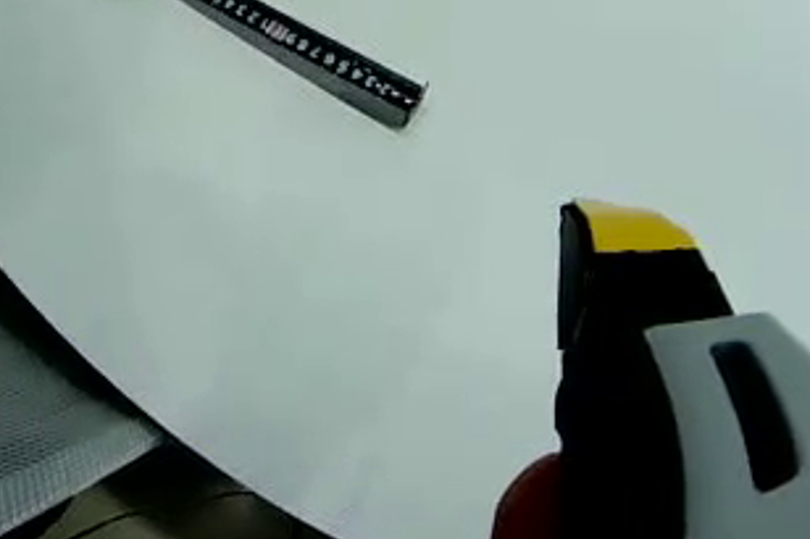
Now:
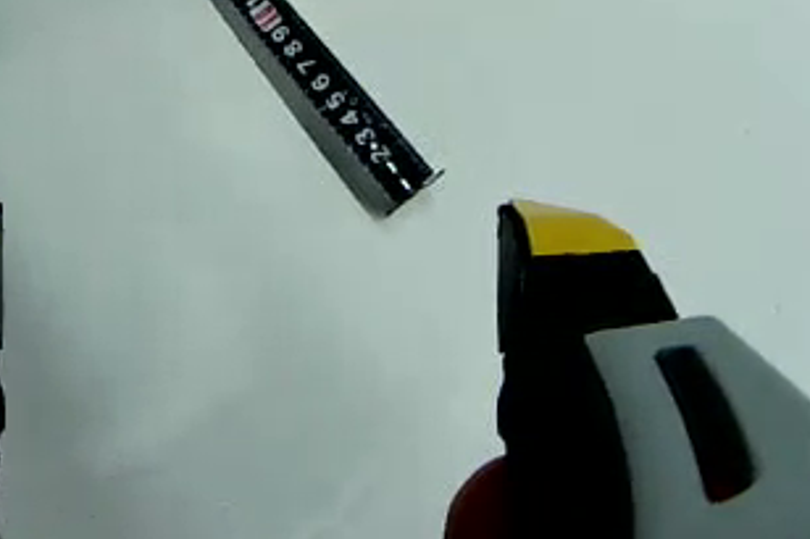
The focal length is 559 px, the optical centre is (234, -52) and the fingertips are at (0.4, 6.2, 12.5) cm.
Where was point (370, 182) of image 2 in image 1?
[387, 108]
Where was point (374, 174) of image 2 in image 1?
[386, 100]
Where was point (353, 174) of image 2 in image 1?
[374, 108]
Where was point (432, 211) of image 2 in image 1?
[431, 113]
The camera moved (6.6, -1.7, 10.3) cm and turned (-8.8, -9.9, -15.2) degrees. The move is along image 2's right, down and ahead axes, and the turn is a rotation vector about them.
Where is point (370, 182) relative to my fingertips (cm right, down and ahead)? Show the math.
Match in image 1: (387, 108)
Lens distortion: large, but it mostly cancels out here
Without the rotation = (387, 108) rotated by (8.8, 9.9, 15.2) degrees = (450, 73)
Parallax in y = 73 - 182 = -109 px
Pixels from centre = 73 - (-52) = 125 px
Depth = (focal length * move down - pixels from centre * move ahead) / parallax = (559 * (-1.7) - 125 * 10.3) / (-109) = (-950.3 - 1287.5) / (-109) = -2237.8 / (-109) = 20.5 cm
Right of the camera: about 5.4 cm
Down from the camera: about 9.4 cm
Offset = (right, down, depth) - fingertips = (5.4, 9.4, 20.5) - (0.4, 6.2, 12.5) = (5.0, 3.2, 8.0) cm
Would the fingertips close on that exact spot? no
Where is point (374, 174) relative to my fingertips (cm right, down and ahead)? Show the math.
Match in image 1: (386, 100)
Lens distortion: large, but it mostly cancels out here
Without the rotation = (386, 100) rotated by (8.8, 9.9, 15.2) degrees = (451, 65)
Parallax in y = 65 - 174 = -109 px
Pixels from centre = 65 - (-52) = 117 px
Depth = (focal length * move down - pixels from centre * move ahead) / parallax = (559 * (-1.7) - 117 * 10.3) / (-109) = (-950.3 - 1205.1) / (-109) = -2155.4 / (-109) = 19.8 cm
Right of the camera: about 5.4 cm
Down from the camera: about 8.7 cm
Offset = (right, down, depth) - fingertips = (5.4, 8.7, 19.8) - (0.4, 6.2, 12.5) = (5.0, 2.5, 7.3) cm
Would the fingertips close on that exact spot? no
